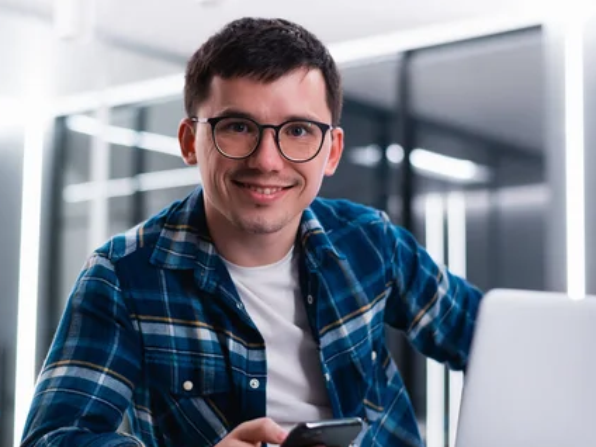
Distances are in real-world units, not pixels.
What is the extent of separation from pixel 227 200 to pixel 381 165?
374 centimetres

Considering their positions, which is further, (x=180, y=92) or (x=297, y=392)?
(x=180, y=92)

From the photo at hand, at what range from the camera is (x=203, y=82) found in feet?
4.83

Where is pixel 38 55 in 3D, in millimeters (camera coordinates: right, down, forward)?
(-1427, -924, 5026)

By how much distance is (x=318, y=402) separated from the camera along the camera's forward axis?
1.50m

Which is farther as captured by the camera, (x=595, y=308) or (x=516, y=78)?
(x=516, y=78)

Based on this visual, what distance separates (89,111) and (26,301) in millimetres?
1176

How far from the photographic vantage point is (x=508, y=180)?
15.6 ft

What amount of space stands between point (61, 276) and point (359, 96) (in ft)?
6.46

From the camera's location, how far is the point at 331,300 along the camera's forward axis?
1530 mm

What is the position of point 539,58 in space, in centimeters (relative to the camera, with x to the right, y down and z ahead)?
(122, -84, 473)

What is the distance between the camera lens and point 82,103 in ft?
17.5

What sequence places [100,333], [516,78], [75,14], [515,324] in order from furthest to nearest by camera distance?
[516,78]
[75,14]
[100,333]
[515,324]

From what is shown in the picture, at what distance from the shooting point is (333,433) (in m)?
0.91

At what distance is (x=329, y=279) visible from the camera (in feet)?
5.11

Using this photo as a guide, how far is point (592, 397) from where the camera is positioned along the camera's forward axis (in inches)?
38.6

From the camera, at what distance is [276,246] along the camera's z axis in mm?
1544

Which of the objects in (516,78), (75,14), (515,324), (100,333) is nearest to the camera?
(515,324)

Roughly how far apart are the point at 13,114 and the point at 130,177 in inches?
30.9

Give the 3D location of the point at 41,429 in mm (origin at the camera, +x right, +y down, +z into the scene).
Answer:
(-347, 279, 1227)

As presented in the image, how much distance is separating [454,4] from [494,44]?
0.31 meters

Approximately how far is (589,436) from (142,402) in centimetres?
72

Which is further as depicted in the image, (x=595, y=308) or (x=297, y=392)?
(x=297, y=392)
